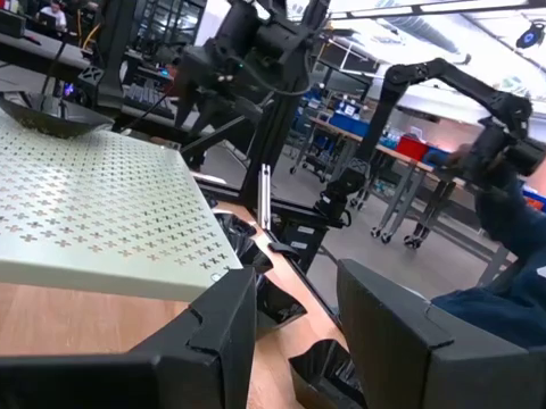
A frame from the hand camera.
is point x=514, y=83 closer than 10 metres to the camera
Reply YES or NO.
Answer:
YES
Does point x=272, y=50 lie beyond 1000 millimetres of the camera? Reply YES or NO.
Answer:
NO
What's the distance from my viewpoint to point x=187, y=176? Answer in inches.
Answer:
Roughly 15.7 inches.
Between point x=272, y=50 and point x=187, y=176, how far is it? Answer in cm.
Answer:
It's about 23.2 centimetres.
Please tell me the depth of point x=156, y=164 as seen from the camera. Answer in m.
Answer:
It's about 0.396 metres away.
